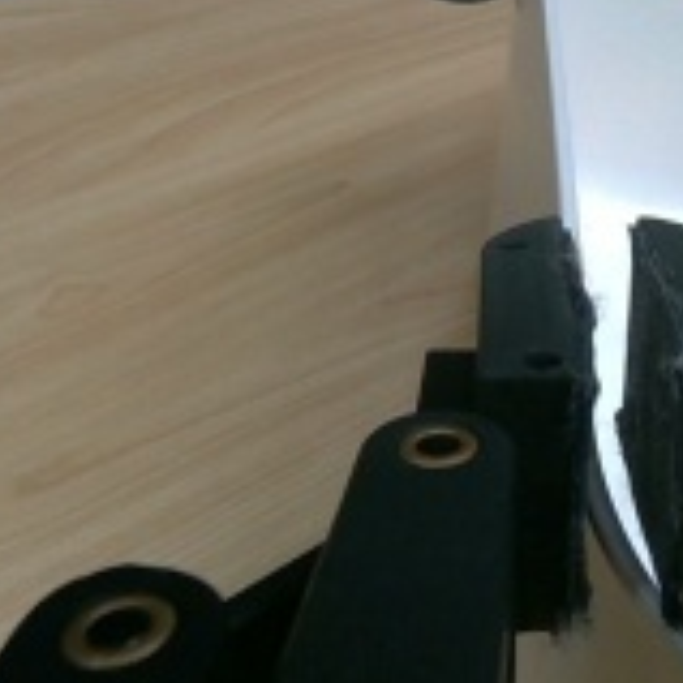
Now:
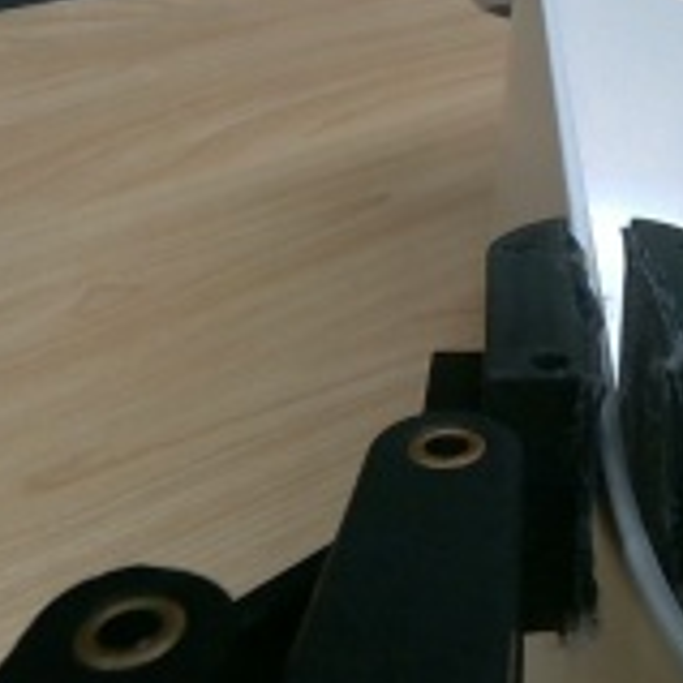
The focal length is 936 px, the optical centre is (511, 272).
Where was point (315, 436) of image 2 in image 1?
[297, 422]
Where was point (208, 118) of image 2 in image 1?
[157, 111]
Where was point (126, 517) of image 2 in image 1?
[119, 513]
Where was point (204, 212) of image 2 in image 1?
[163, 207]
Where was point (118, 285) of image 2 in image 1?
[84, 285]
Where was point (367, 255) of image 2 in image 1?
[330, 242]
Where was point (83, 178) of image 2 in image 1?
[36, 178]
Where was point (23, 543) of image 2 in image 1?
[18, 545]
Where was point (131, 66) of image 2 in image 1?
[72, 61]
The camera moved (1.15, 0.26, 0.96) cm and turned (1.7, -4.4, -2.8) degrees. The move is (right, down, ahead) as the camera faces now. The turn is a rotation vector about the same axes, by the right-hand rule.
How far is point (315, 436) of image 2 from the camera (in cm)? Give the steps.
Match in image 1: (297, 422)
Lens distortion: small
Corrected for the turn = (297, 422) rotated by (-1.7, 4.4, 2.8) degrees = (363, 439)
Shift in x = 363 - 315 = 48 px
Pixels from centre = 363 - 511 = -148 px
Depth = (focal length · move right - pixels from centre · move ahead) / shift = (936 · 1.15 - (-148) · 0.96) / 48 = (1076.4 - (-142.08)) / 48 = 1218.48 / 48 = 25.4 cm
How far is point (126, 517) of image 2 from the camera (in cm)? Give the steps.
Match in image 1: (119, 513)
Lens distortion: small
Corrected for the turn = (119, 513) rotated by (-1.7, 4.4, 2.8) degrees = (187, 518)
Shift in x = 187 - 126 = 61 px
Pixels from centre = 187 - 511 = -324 px
Depth = (focal length · move right - pixels from centre · move ahead) / shift = (936 · 1.15 - (-324) · 0.96) / 61 = (1076.4 - (-311.04)) / 61 = 1387.44 / 61 = 22.7 cm
